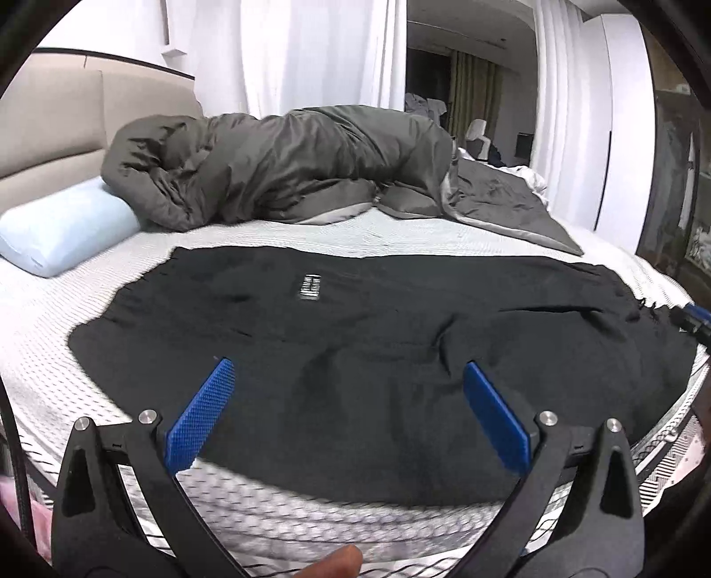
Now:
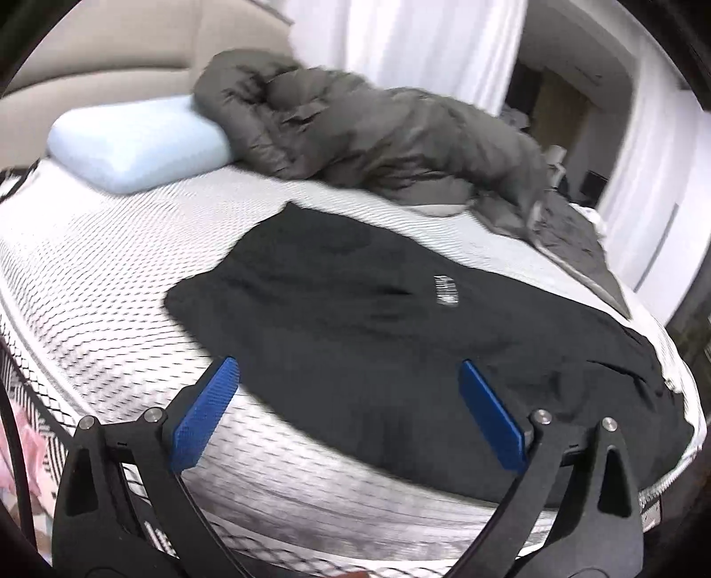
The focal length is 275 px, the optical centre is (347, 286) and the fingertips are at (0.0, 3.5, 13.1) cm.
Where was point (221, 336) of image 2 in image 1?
[100, 367]
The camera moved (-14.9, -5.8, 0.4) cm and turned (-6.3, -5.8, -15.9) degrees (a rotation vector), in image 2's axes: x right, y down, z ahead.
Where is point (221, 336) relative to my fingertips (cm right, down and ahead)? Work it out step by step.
In image 1: (100, 367)
Lens distortion: too large to triangulate
Depth ≈ 20.5 cm
Right of the camera ≈ -10.2 cm
Down from the camera ≈ 4.1 cm
Offset = (right, down, depth) - fingertips = (-10.2, 4.1, 20.5) - (0.0, 3.5, 13.1) = (-10.2, 0.6, 7.4) cm
If I closed now, would that point be between the fingertips? no
